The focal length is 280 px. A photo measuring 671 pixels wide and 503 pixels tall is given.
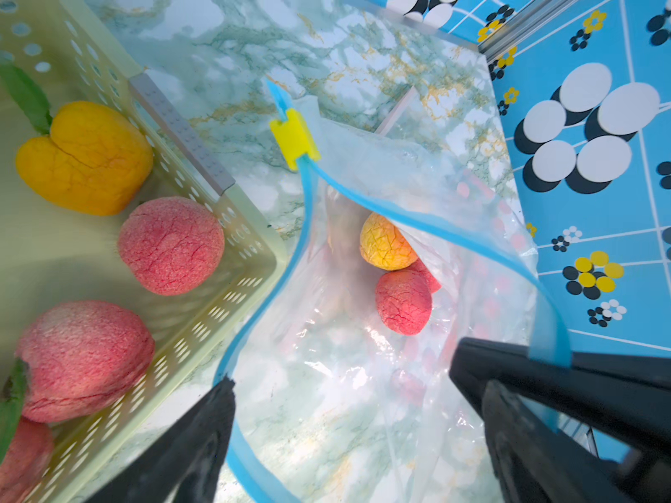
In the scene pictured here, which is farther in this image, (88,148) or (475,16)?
(475,16)

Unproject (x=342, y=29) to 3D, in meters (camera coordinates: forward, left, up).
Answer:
(0.375, -0.011, 0.288)

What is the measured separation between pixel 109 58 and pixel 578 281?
0.766m

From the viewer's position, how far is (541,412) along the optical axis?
9.0 centimetres

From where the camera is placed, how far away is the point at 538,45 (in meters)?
0.545

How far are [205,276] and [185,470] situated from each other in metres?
0.152

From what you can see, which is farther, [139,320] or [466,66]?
[466,66]

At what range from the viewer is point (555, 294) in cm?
59.6

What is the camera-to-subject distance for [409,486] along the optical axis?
341 millimetres

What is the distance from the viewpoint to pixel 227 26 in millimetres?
295

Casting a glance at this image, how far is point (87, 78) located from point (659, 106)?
751mm

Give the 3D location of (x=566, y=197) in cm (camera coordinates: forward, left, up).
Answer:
(55.0, -48.1, 10.6)

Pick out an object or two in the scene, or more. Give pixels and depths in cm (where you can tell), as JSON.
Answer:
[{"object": "pale green perforated basket", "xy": [217, 299]}, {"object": "yellow slider", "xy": [293, 139]}, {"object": "blue zipper strip", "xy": [417, 217]}, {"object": "clear zip-top bag", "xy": [352, 348]}, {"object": "patterned blue walls", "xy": [636, 174], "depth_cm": 45.5}, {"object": "red peach", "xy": [402, 302], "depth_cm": 28.1}]

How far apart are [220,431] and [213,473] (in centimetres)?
1.0

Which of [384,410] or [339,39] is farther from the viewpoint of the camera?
[339,39]

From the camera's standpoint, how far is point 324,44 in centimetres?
35.7

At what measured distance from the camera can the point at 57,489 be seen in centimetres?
15.0

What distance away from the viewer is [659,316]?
1.516 feet
